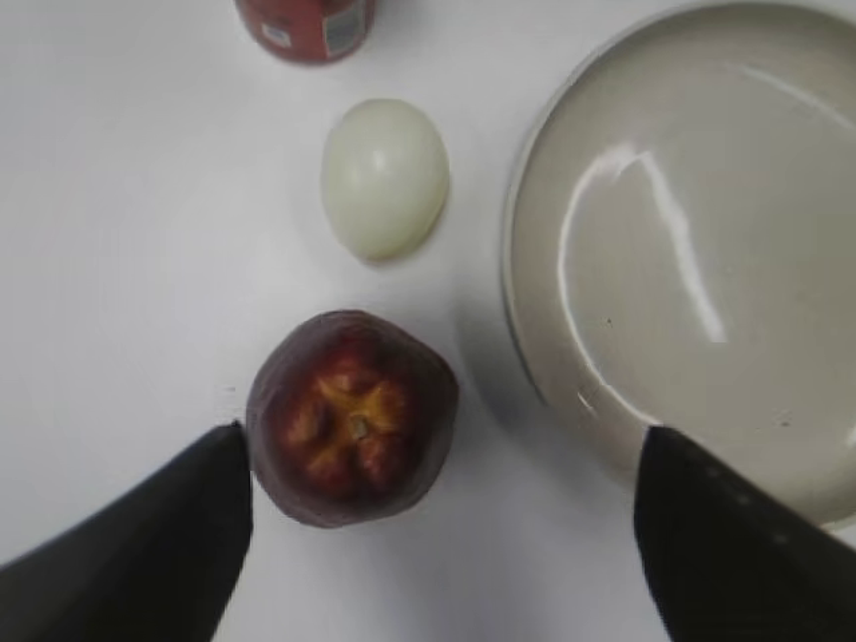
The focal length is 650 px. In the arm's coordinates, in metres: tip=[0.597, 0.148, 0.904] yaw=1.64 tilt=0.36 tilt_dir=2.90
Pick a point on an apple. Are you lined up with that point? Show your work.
Apple: at (352, 419)
Where the gripper would land: (419, 425)
Error right in the picture ≈ -0.017 m
Error up in the picture ≈ 0.003 m
Picture right, in the arm's axes = (cos(yaw), sin(yaw)) = (cos(1.64), sin(1.64)) = (-0.069, 0.998)
Picture up, in the arm's axes = (-sin(yaw), cos(yaw)) = (-0.998, -0.069)
Move = error right × picture right + error up × picture up = -0.017 × (-0.069, 0.998) + 0.003 × (-0.998, -0.069) = (-0.002, -0.017) m
Goal = tip + move = (0.597, 0.148) + (-0.002, -0.017) = (0.595, 0.131) m
Distance to move = √((-0.002)² + (-0.017)²) = 0.017 m
Lined up (within 0.02 m)? 0.017 < 0.02, so yes
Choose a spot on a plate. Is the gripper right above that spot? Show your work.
Plate: at (696, 256)
Where the gripper would land: (419, 425)
Error right in the picture ≈ 0.110 m
Error up in the picture ≈ 0.049 m
Picture right, in the arm's axes = (cos(yaw), sin(yaw)) = (cos(1.64), sin(1.64)) = (-0.069, 0.998)
Picture up, in the arm's axes = (-sin(yaw), cos(yaw)) = (-0.998, -0.069)
Move = error right × picture right + error up × picture up = 0.110 × (-0.069, 0.998) + 0.049 × (-0.998, -0.069) = (-0.056, 0.106) m
Goal = tip + move = (0.597, 0.148) + (-0.056, 0.106) = (0.541, 0.254) m
Distance to move = √((-0.056)² + 0.106²) = 0.120 m
Lined up (within 0.02 m)? 0.120 ≥ 0.02, so no
